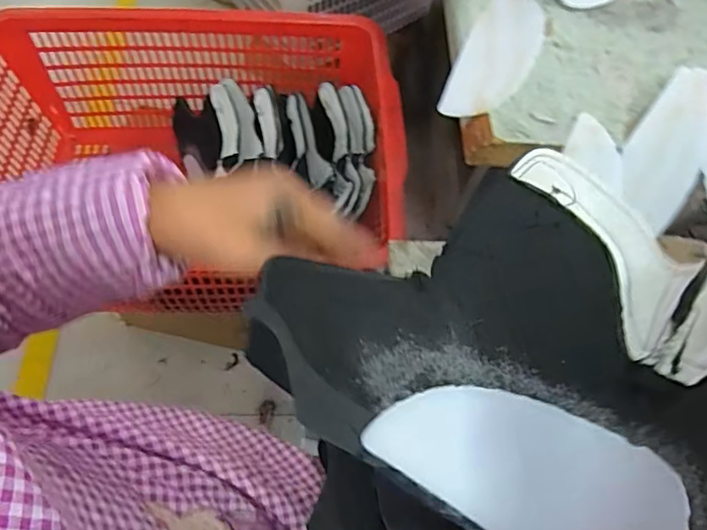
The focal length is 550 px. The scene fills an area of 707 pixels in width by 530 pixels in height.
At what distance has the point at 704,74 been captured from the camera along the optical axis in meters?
0.56

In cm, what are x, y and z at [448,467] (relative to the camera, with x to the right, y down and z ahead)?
(4.8, 10.3, 29.0)

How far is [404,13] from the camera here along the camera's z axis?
109.6cm

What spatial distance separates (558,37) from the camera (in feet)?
1.99

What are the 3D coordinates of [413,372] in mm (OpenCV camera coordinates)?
(31, 57, 299)

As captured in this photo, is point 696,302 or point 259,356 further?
point 259,356

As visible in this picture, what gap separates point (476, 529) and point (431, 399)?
0.212 feet

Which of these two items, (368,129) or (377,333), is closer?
(377,333)

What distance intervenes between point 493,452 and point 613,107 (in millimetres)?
419

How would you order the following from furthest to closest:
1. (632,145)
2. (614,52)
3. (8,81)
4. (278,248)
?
(8,81)
(614,52)
(632,145)
(278,248)

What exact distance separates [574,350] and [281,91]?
0.74 metres

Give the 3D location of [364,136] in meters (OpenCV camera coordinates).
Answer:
(0.015, -0.181, 0.776)

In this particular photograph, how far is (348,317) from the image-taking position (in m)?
0.31

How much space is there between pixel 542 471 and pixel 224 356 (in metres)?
0.94

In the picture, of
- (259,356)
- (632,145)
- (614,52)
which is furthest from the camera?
(259,356)

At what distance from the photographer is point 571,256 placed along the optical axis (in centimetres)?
30.5

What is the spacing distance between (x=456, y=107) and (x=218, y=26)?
1.410 ft

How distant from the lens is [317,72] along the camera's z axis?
2.838 feet

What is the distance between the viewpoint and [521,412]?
286 mm

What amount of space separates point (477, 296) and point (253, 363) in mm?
899

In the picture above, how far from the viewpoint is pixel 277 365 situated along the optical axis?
114.6 cm

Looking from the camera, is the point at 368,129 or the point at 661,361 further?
the point at 368,129

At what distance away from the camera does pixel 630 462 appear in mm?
270
